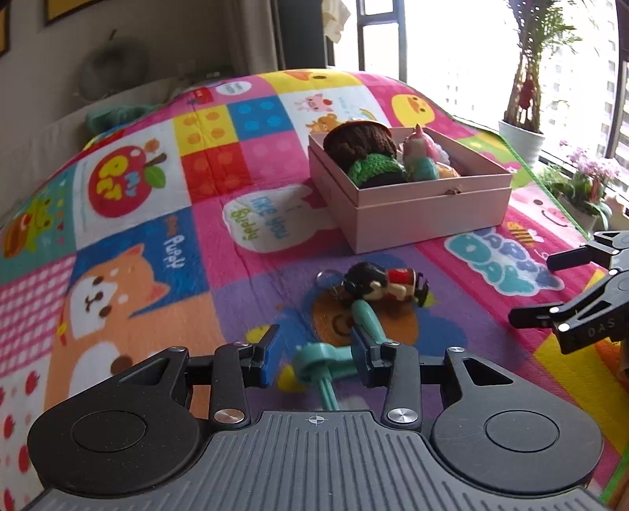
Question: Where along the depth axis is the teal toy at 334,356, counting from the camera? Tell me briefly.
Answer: Roughly 16 cm from the viewpoint.

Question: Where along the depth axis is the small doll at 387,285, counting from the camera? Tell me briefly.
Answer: Roughly 22 cm from the viewpoint.

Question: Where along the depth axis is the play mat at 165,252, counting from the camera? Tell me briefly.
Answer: Roughly 31 cm from the viewpoint.

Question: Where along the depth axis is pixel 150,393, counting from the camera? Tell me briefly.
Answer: Roughly 6 cm from the viewpoint.

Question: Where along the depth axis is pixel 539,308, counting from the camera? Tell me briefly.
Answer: Roughly 17 cm from the viewpoint.

